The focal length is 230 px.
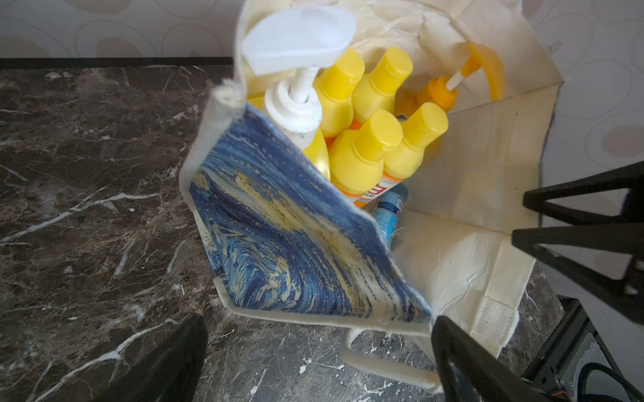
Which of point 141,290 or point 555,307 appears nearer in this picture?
point 141,290

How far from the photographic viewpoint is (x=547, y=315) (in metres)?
0.503

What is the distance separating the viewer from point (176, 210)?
0.310 m

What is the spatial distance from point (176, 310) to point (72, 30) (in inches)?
15.78

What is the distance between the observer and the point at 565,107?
0.494 m

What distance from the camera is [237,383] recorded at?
0.272 meters

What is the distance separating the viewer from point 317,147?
154mm

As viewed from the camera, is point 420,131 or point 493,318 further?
point 493,318

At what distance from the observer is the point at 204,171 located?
129 millimetres

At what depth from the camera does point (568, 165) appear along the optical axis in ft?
1.681

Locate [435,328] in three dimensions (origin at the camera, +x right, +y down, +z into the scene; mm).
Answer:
(48, 50, 94)

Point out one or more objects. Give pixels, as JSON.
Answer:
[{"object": "white rope handle", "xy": [383, 369]}]

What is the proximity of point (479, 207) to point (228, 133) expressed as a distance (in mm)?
289

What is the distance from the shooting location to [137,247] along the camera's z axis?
282 mm

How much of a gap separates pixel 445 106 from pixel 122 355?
0.423 metres

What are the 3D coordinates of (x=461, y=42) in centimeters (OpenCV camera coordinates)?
(12.8, -13.4, 20.3)

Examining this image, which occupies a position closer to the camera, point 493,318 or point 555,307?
point 493,318

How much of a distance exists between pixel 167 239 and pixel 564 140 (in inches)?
31.59
